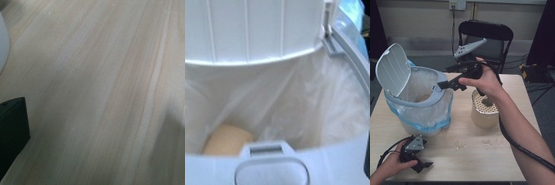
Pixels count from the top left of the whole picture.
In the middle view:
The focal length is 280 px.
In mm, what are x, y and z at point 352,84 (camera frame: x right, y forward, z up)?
(62, 247, 6)

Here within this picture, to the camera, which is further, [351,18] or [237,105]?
[237,105]

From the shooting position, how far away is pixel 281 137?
0.385 m

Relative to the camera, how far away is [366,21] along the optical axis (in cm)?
185.4

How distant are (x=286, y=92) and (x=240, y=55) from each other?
0.087m

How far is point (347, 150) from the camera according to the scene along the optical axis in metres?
0.172

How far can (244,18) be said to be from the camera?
0.837 ft

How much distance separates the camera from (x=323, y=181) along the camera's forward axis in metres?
0.158

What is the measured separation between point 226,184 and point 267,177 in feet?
0.076

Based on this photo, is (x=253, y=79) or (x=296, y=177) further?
(x=253, y=79)

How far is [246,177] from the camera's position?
15.3 centimetres

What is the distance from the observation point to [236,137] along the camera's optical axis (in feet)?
1.221

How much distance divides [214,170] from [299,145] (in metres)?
0.230

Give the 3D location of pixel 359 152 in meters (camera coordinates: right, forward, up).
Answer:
(0.048, 0.172, -0.036)

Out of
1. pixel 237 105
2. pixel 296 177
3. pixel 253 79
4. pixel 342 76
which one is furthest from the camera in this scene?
pixel 237 105

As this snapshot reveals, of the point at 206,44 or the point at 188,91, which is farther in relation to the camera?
the point at 188,91

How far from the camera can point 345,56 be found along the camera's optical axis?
0.256 metres

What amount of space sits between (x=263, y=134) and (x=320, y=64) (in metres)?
0.143

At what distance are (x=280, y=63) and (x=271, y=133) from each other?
0.414 ft

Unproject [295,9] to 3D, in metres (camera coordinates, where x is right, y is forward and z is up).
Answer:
(0.015, 0.258, 0.074)

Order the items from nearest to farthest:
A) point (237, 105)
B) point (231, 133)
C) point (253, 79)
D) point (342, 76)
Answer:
point (342, 76), point (253, 79), point (237, 105), point (231, 133)

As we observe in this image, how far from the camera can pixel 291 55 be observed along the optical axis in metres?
0.283

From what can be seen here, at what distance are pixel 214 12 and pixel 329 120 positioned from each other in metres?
0.150
